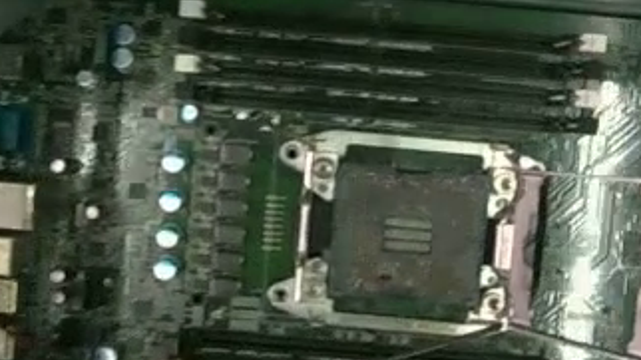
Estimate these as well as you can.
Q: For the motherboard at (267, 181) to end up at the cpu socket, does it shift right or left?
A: Right.
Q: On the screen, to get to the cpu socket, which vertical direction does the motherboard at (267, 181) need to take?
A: Down.
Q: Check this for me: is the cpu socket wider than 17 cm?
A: No.
